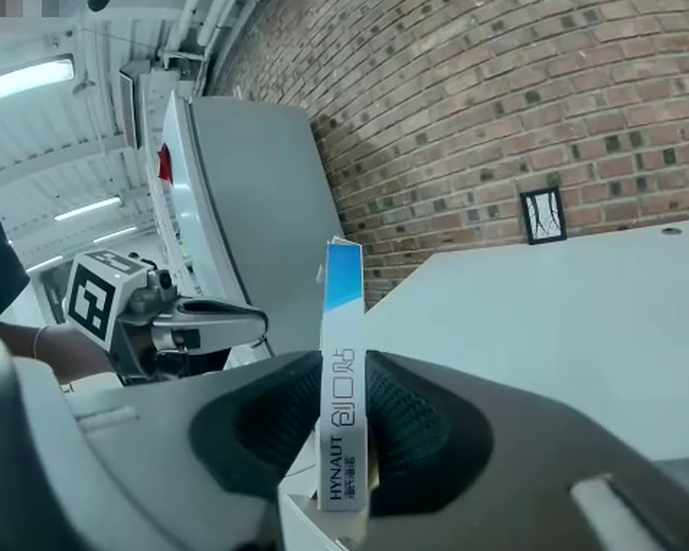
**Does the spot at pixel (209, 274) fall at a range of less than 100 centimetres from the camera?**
Yes

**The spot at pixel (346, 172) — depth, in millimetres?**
Approximately 890 millimetres

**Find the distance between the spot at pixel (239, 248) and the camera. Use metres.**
Approximately 0.634 metres

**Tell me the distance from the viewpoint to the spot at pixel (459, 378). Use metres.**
Approximately 0.077 metres

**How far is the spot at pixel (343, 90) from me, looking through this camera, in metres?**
Approximately 0.714 metres

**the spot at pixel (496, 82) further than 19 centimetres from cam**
Yes

